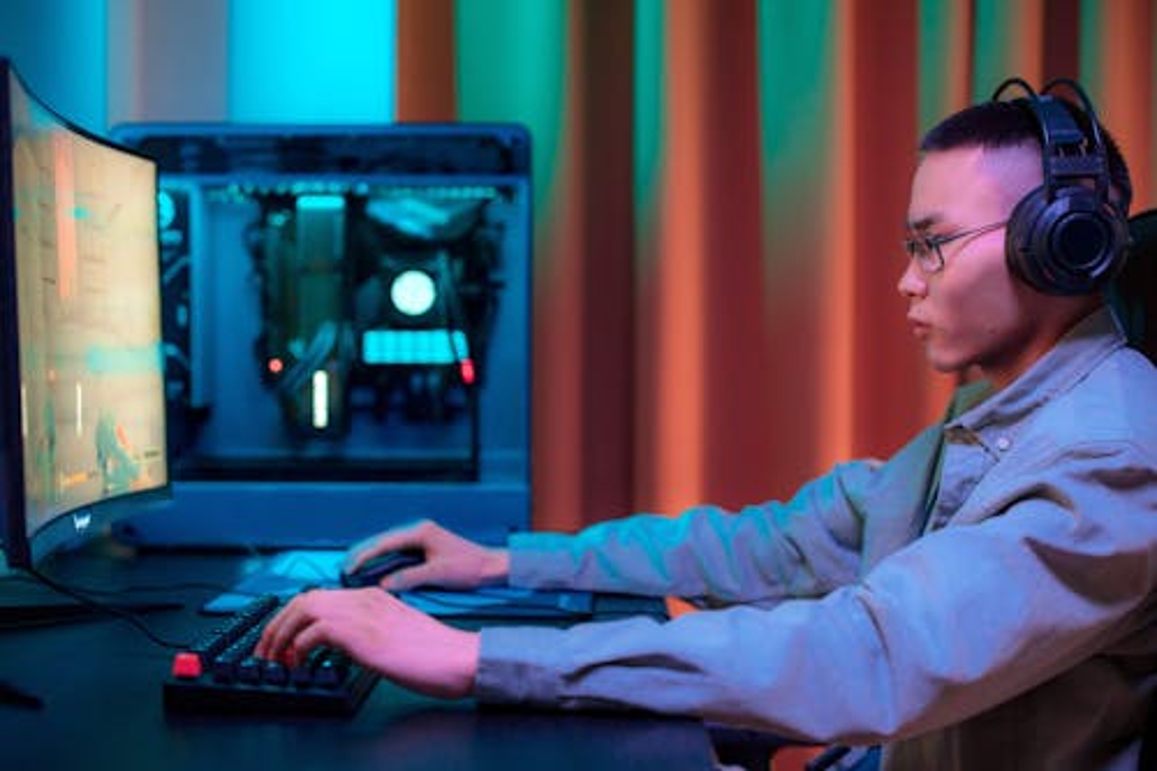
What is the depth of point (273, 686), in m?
0.743
